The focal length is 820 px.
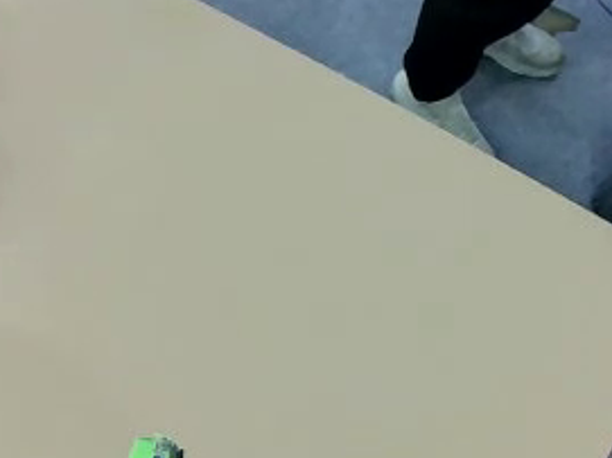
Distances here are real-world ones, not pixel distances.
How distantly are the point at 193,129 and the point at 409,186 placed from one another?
0.222 metres

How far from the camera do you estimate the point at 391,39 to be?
1.853 m

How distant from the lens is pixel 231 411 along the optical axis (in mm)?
714

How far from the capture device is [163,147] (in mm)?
802

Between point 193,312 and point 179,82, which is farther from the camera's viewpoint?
point 179,82

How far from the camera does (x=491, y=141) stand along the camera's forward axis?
1762 mm

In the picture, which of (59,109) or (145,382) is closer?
(145,382)

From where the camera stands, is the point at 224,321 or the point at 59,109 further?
the point at 59,109

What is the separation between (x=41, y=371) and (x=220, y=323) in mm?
176

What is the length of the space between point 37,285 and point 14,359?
0.245ft

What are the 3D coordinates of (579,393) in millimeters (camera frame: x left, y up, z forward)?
(-249, -152, 708)

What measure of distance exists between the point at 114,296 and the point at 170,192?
115mm

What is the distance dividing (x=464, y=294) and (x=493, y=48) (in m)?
1.197

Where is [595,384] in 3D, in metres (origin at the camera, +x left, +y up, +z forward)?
(-0.265, -0.144, 0.710)

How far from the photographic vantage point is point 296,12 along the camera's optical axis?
188.0 centimetres

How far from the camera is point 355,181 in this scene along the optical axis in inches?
30.83

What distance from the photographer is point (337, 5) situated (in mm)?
1884

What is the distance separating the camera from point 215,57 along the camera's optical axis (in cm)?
83.5

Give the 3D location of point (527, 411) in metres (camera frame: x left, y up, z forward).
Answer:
(-0.198, -0.166, 0.705)

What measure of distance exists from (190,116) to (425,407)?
1.201 ft

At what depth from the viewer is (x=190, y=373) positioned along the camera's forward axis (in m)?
0.726
